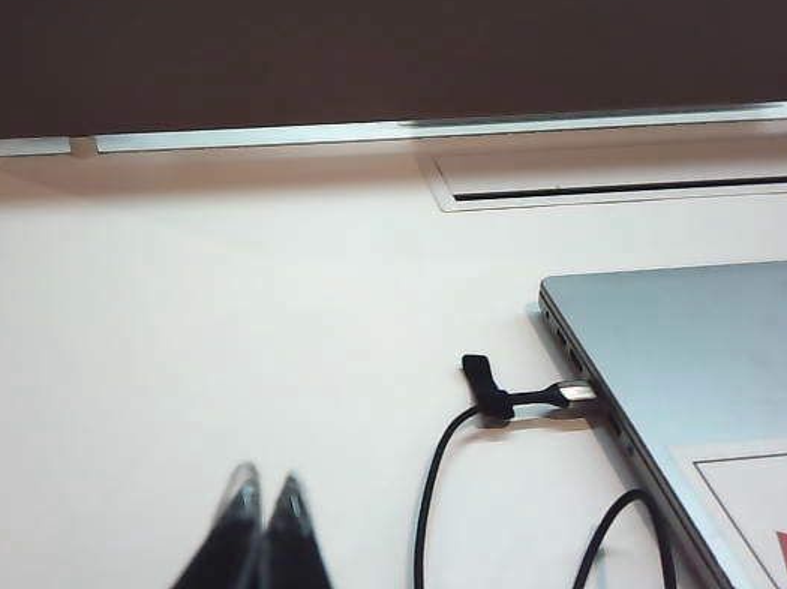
Question: Give the distance from the end effector fingertips to the laptop located at (690,352). Tell me briefly.
Answer: The laptop located at (690,352) sits 297 mm from the gripper's fingertips.

